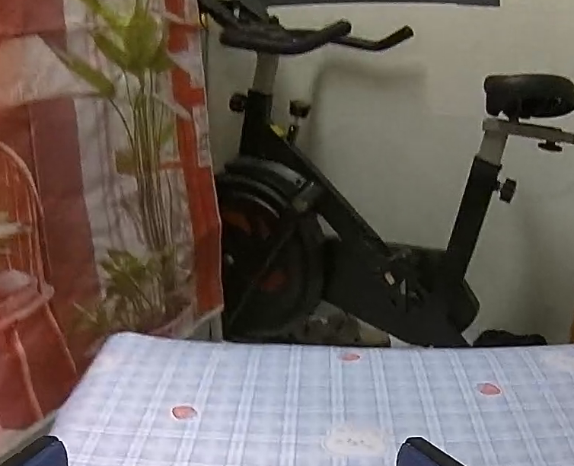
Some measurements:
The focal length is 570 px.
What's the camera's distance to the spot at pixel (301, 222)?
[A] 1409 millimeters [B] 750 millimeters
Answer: A
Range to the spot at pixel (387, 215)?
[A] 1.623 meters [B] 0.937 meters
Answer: A
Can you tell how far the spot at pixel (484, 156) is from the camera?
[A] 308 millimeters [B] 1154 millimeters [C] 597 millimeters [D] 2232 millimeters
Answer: B
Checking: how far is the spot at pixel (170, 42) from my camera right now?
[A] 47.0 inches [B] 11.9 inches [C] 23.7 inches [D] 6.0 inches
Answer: A
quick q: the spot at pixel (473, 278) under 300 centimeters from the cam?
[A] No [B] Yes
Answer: B
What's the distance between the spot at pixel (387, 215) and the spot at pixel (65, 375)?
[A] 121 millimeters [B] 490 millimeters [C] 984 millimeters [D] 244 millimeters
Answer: C
